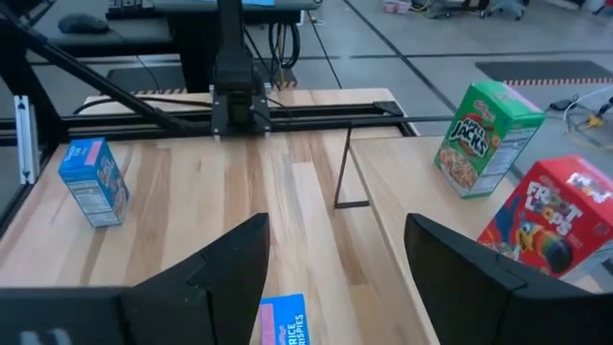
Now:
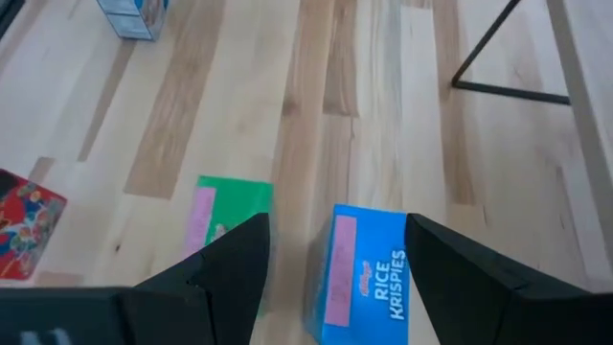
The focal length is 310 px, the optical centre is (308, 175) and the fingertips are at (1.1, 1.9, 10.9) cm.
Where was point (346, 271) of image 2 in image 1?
[270, 334]
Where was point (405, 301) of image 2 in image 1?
[307, 342]
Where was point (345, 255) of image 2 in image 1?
[268, 325]
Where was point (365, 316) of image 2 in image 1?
out of view
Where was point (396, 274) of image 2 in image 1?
[299, 328]
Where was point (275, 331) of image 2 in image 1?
out of view
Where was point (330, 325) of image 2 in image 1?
out of view
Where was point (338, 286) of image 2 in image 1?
[267, 343]
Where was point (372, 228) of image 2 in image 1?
[283, 306]
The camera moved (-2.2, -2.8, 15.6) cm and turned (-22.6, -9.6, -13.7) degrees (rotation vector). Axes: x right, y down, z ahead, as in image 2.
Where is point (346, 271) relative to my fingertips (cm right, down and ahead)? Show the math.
Same point in image 1: (270, 334)
Lens distortion: small
With the camera's turn undone = (270, 334) rotated by (22.6, 9.6, 13.7) degrees = (305, 194)
Shift in y = 194 - 271 = -77 px
Pixels from centre = 194 - 175 = 19 px
Depth = (focal length × move down - pixels from centre × move ahead) / shift = (310 × (-2.8) - 19 × 15.6) / (-77) = (-868 - 296.4) / (-77) = -1164.4 / (-77) = 15.1 cm
Right of the camera = (x - centre x) × depth / focal length = (346 - 308) × 15.1 / 310 = 1.9 cm
Down from the camera = (y - centre y) × depth / focal length = (271 - 175) × 15.1 / 310 = 4.7 cm
Offset = (right, down, depth) - fingertips = (1.9, 4.7, 15.1) - (1.1, 1.9, 10.9) = (0.8, 2.8, 4.2) cm
Between the fingers? no
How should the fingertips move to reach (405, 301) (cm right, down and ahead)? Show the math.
Same point in image 1: (307, 342)
Lens distortion: small
With the camera's turn undone = (307, 342) rotated by (22.6, 9.6, 13.7) degrees = (335, 209)
Shift in y = 209 - 301 = -92 px
Pixels from centre = 209 - 175 = 34 px
Depth = (focal length × move down - pixels from centre × move ahead) / shift = (310 × (-2.8) - 34 × 15.6) / (-92) = (-868 - 530.4) / (-92) = -1398.4 / (-92) = 15.2 cm
Right of the camera = (x - centre x) × depth / focal length = (405 - 308) × 15.2 / 310 = 4.8 cm
Down from the camera = (y - centre y) × depth / focal length = (301 - 175) × 15.2 / 310 = 6.2 cm
Offset = (right, down, depth) - fingertips = (4.8, 6.2, 15.2) - (1.1, 1.9, 10.9) = (3.7, 4.3, 4.3) cm
Between the fingers? no
